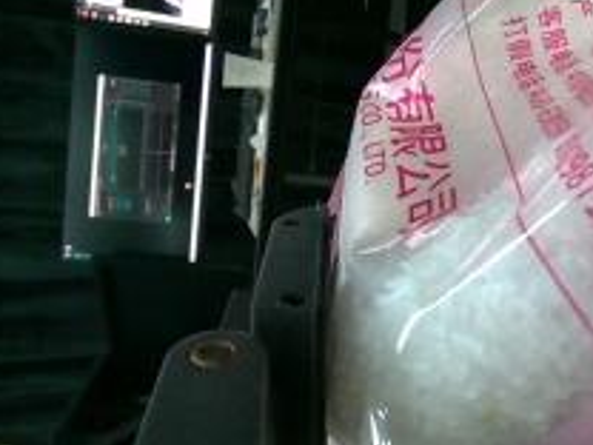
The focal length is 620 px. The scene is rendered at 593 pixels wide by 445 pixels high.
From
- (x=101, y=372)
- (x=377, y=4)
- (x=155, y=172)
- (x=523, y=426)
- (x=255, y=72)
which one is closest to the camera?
(x=523, y=426)

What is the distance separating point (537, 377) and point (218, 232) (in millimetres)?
1799

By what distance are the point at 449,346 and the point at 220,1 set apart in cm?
190.3

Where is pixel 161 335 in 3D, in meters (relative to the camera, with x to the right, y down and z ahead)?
(-0.425, 0.361, 2.002)

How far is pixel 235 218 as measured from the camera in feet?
6.042

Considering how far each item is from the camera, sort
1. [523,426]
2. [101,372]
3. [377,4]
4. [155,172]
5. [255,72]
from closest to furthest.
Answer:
[523,426], [377,4], [255,72], [155,172], [101,372]

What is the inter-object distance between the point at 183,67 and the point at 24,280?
0.938 m

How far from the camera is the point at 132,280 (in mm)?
1878

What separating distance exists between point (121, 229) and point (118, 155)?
20.8 centimetres

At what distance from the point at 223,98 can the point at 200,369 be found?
5.837 feet

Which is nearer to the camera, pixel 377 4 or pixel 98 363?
pixel 377 4

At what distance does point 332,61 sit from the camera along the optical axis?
2.073m

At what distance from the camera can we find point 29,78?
6.877 ft

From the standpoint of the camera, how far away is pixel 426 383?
0.240 ft

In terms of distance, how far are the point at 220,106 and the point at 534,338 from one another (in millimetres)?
1791

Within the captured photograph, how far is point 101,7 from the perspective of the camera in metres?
1.807

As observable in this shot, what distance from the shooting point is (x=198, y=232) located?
1.819 meters

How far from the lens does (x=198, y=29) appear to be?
5.904ft

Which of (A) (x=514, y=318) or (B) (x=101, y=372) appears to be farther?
(B) (x=101, y=372)

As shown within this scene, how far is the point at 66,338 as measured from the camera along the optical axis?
2.180m

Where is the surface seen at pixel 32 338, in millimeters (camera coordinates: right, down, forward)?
(-889, 396, 2172)

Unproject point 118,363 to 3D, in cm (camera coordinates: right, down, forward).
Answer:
(-58.1, 46.8, 207.8)

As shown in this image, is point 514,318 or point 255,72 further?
point 255,72
